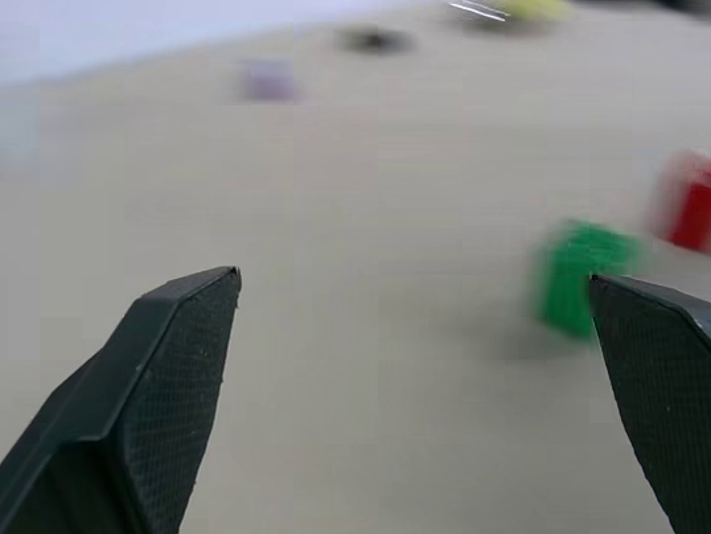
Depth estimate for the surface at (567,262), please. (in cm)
around 21.7cm
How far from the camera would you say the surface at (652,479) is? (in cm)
around 7.7cm
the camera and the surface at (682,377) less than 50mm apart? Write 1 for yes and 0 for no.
0
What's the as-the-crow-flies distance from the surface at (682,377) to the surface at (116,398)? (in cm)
around 7.4cm
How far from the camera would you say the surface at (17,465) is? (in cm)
around 5.6cm
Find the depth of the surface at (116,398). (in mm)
around 61mm
